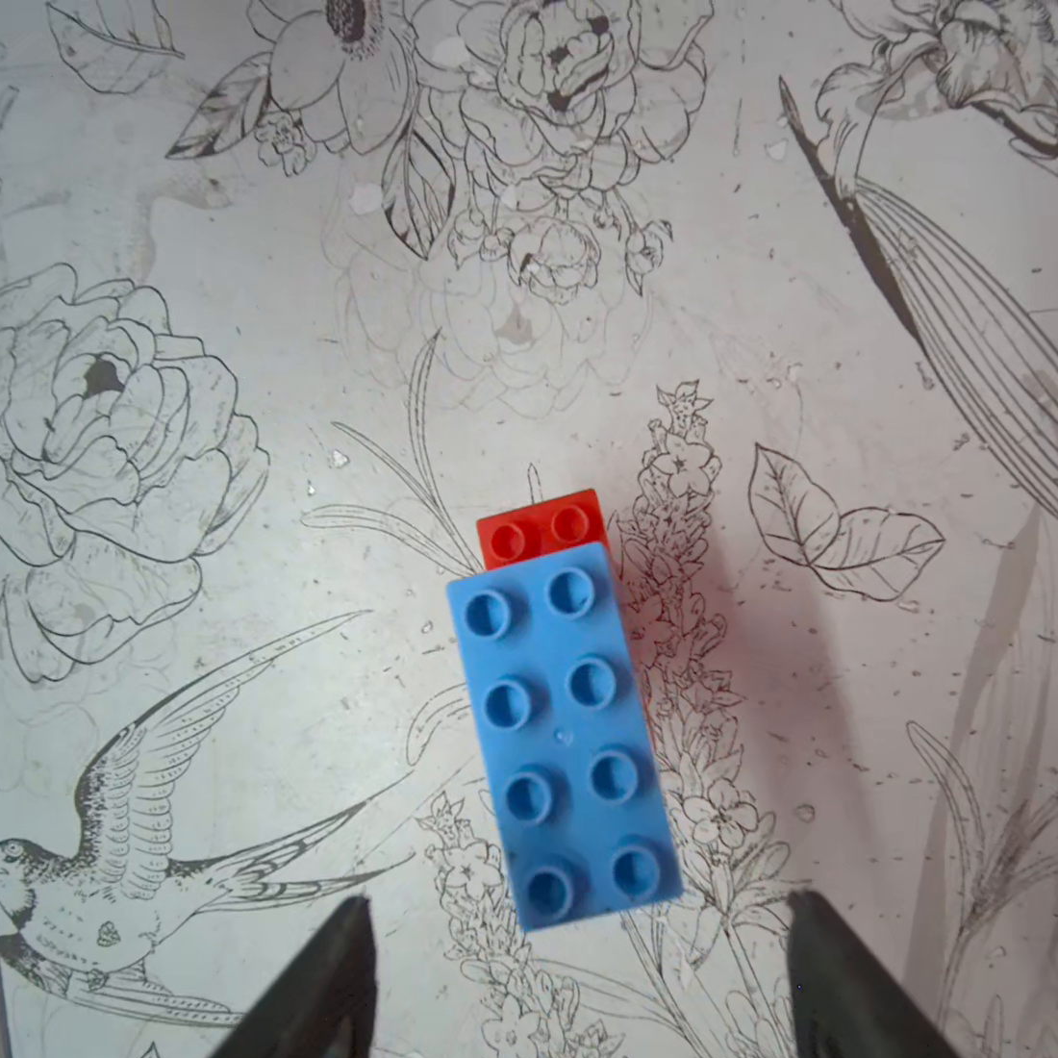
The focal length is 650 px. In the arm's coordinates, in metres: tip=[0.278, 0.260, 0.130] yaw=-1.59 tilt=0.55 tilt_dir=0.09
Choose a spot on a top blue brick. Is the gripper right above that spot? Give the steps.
Top blue brick: at (561, 723)
Going straight down, the gripper lands at: (592, 873)
Error right in the picture: about -0.005 m
Error up in the picture: about 0.025 m
Picture right, in the arm's axes = (cos(yaw), sin(yaw)) = (cos(-1.59), sin(-1.59)) = (-0.019, -1.000)
Picture up, in the arm's axes = (-sin(yaw), cos(yaw)) = (1.000, -0.019)
Move = error right * picture right + error up * picture up = -0.005 * (-0.019, -1.000) + 0.025 * (1.000, -0.019) = (0.025, 0.005) m
New position = tip + move = (0.278, 0.260) + (0.025, 0.005) = (0.303, 0.265) m
Length of the move = sqrt(0.025^2 + 0.005^2) = 0.025 m
Lined up (within 0.02 m)? 0.025 >= 0.02, so no
